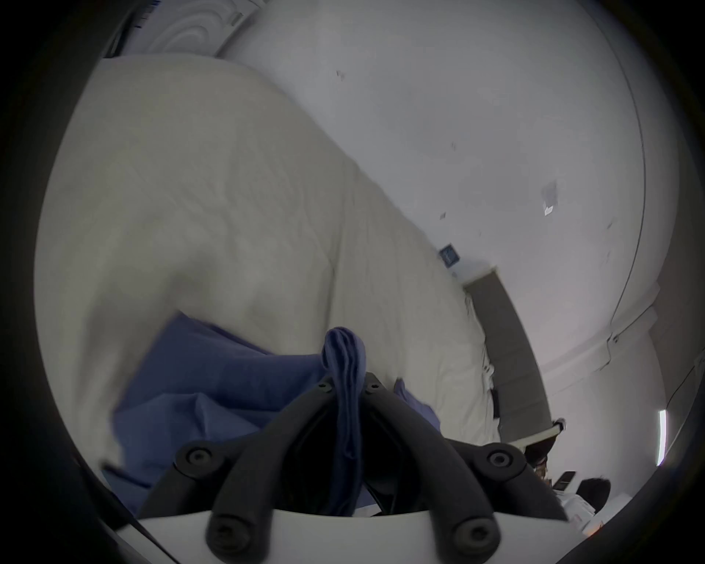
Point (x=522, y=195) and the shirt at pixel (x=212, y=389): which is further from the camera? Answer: Between point (x=522, y=195) and the shirt at pixel (x=212, y=389), the one lying at greater depth is point (x=522, y=195).
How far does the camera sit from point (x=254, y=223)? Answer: Seen from the camera, point (x=254, y=223) lies at a depth of 249 millimeters.
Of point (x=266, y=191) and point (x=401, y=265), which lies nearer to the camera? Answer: Comparing how far point (x=266, y=191) and point (x=401, y=265) are from the camera, the nearer is point (x=266, y=191).
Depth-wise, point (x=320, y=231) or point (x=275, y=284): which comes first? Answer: Looking at point (x=320, y=231) and point (x=275, y=284), the camera sits closer to point (x=275, y=284).
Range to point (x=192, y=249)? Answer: Point (x=192, y=249) lies at roughly 169 millimeters from the camera.
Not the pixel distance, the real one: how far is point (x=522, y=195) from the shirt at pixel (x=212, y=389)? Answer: Point (x=522, y=195) and the shirt at pixel (x=212, y=389) sit about 1596 millimeters from each other.
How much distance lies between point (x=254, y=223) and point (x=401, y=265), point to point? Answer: The straight-line distance between point (x=254, y=223) and point (x=401, y=265) is 445 millimeters.
